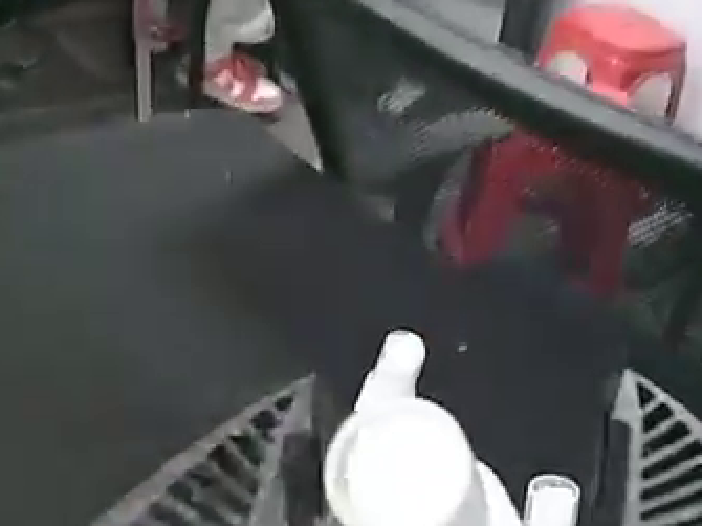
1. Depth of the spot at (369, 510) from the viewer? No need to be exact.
5 inches
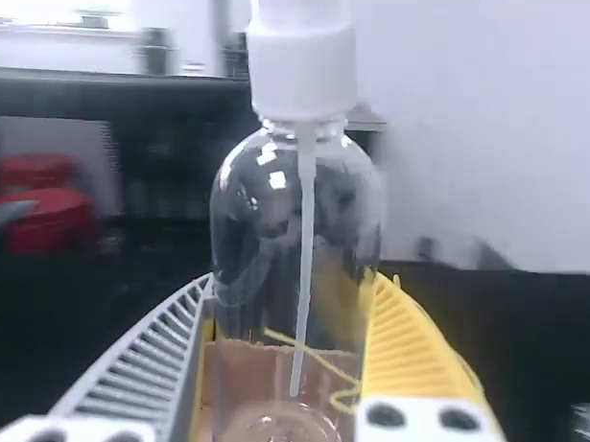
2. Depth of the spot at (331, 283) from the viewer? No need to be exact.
4 inches
